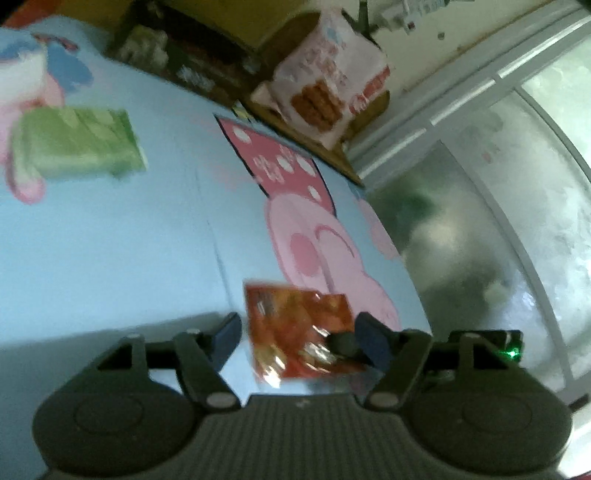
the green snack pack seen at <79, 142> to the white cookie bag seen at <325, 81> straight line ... 42.1 centimeters
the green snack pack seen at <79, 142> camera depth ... 10.5 centimeters
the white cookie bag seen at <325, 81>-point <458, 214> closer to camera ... the white cookie bag seen at <325, 81>
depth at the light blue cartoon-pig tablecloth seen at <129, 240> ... 13.0 centimeters
